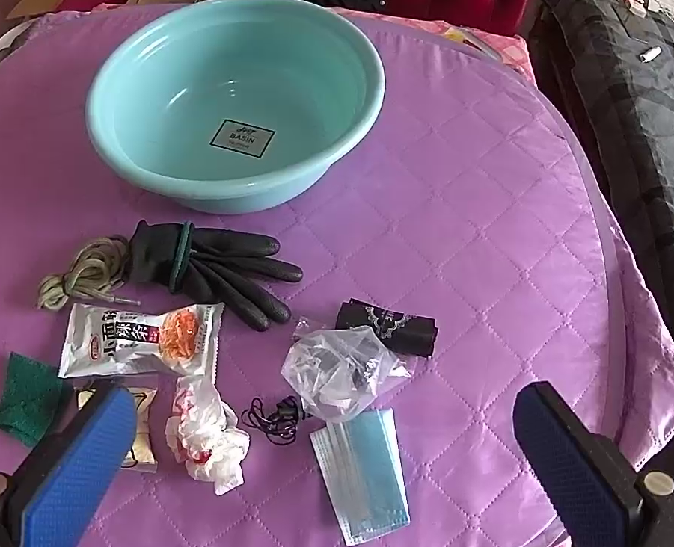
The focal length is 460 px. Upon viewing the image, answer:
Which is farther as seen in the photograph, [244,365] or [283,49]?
[283,49]

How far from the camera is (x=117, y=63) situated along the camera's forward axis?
15.01 inches

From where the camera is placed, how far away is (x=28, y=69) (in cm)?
48.9

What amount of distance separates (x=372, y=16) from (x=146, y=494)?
2.180 feet

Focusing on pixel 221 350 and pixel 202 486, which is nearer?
pixel 202 486

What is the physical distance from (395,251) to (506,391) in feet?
0.515

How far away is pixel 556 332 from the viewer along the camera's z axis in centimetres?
37.5

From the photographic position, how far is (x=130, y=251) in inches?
13.55

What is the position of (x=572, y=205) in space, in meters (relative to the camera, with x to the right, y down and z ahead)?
(0.249, -0.069, 0.437)

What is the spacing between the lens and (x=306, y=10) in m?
0.427

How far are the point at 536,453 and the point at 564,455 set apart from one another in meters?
0.014

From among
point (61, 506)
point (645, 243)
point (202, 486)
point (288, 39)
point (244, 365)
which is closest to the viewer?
point (61, 506)

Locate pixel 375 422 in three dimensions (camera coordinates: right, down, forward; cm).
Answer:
(2.8, 10.9, 32.3)

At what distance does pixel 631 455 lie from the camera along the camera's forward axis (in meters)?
0.310

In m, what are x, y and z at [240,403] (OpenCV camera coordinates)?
(-0.075, 0.103, 0.347)

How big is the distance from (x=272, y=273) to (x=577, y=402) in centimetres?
28.4

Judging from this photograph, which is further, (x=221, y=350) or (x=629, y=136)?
(x=629, y=136)

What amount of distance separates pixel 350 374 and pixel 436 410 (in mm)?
93

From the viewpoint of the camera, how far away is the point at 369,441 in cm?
31.5

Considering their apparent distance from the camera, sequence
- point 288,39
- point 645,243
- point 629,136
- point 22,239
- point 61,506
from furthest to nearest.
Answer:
point 629,136 > point 645,243 > point 288,39 > point 22,239 > point 61,506

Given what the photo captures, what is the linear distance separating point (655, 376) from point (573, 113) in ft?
3.228

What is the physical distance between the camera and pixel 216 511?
0.309 meters

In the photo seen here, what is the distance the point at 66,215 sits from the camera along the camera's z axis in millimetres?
408
